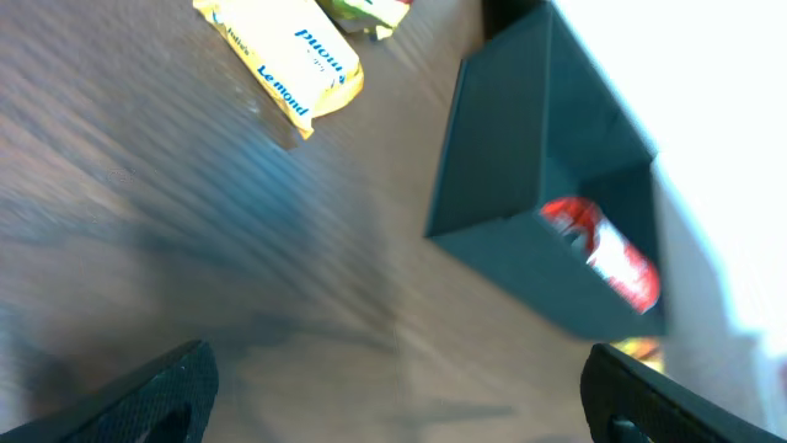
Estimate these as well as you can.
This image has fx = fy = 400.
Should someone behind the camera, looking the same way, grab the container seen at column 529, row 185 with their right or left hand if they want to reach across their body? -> left
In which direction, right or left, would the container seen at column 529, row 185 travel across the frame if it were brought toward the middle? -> left
